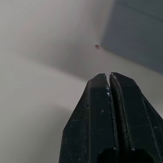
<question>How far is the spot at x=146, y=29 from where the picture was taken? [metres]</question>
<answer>0.112 m.</answer>
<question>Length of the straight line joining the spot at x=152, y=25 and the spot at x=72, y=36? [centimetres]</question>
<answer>5.2 cm.</answer>
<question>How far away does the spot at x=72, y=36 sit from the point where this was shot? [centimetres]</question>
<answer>14.1 cm.</answer>
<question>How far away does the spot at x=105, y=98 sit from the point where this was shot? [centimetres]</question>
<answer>7.4 cm.</answer>
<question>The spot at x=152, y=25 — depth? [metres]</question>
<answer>0.108 m.</answer>
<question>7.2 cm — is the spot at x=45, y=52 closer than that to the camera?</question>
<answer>Nope.</answer>
